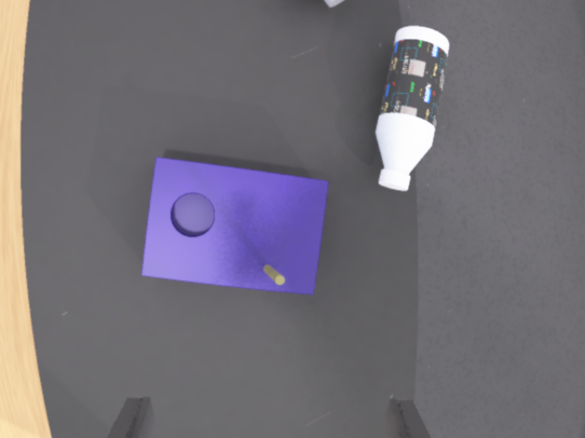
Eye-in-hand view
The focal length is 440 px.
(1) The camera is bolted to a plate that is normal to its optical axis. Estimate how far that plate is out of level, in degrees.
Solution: 12
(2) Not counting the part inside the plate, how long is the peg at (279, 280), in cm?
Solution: 6.3
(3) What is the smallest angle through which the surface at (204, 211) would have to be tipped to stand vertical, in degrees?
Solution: 90
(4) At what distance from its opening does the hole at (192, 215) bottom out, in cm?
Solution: 2.2
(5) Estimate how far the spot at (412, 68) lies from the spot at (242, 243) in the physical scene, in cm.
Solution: 23.8
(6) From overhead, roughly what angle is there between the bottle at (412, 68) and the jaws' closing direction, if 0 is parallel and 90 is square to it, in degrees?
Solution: 75
